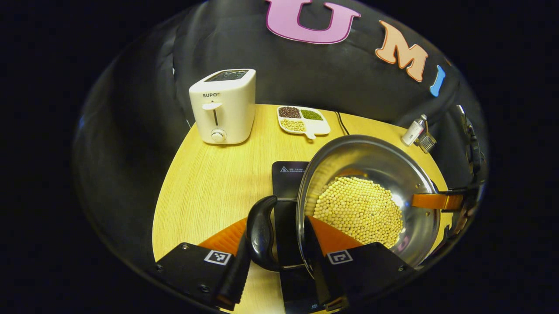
In this picture, how far from the camera is the pot near (x=371, y=196)?
It's 18.9 cm away.
In this picture, how far from the camera is the toaster near (x=223, y=106)?
It's 22.3 cm away.
In this picture, how far from the camera is the induction cooktop near (x=286, y=174)?
It's 22.4 cm away.
